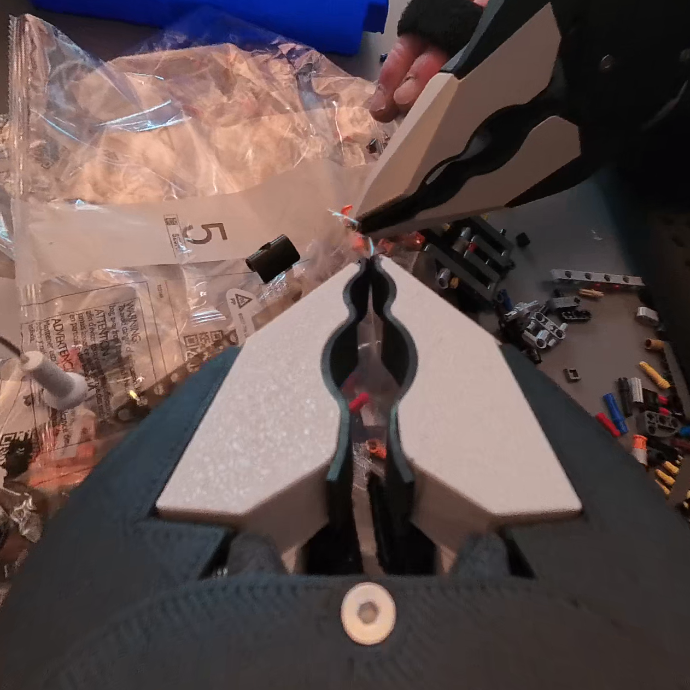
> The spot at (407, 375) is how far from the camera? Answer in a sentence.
From the lens, the spot at (407, 375) is about 0.099 meters away.
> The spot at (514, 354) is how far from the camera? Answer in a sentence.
From the lens, the spot at (514, 354) is about 0.091 meters away.
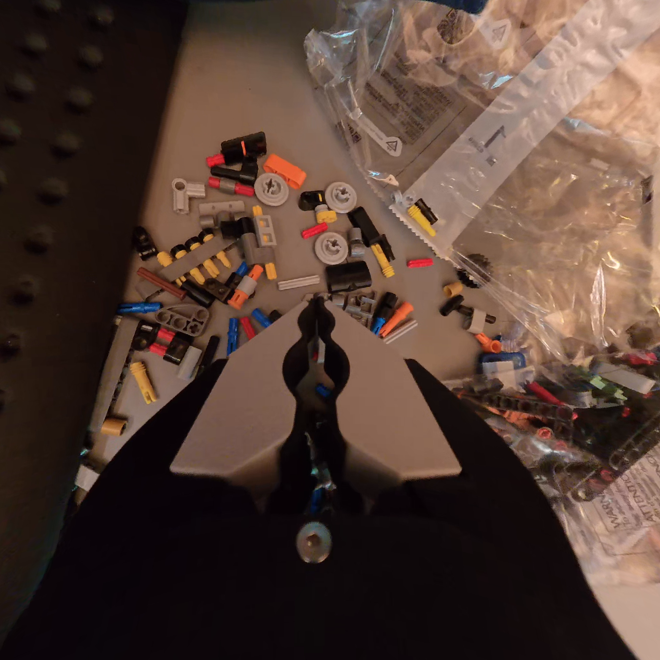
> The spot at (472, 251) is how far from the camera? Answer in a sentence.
From the lens, the spot at (472, 251) is about 0.190 meters away.
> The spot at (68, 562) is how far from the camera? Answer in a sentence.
From the lens, the spot at (68, 562) is about 0.048 meters away.
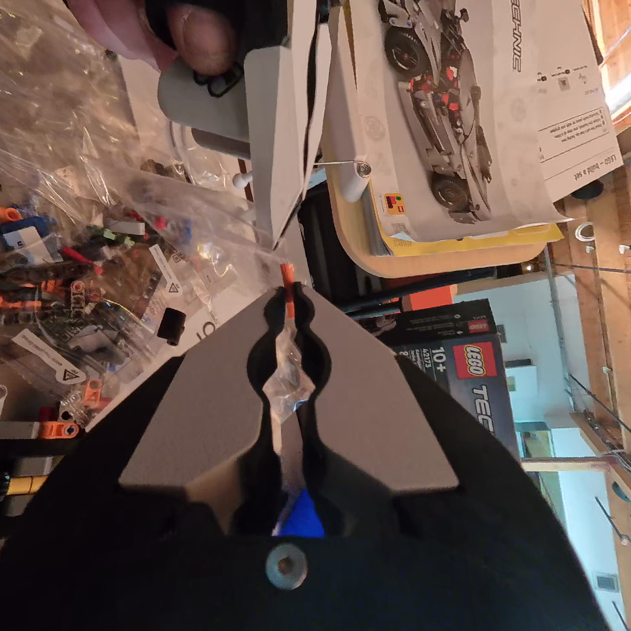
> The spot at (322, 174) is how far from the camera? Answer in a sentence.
From the lens, the spot at (322, 174) is about 0.307 meters away.
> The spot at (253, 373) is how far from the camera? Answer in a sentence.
From the lens, the spot at (253, 373) is about 0.092 meters away.
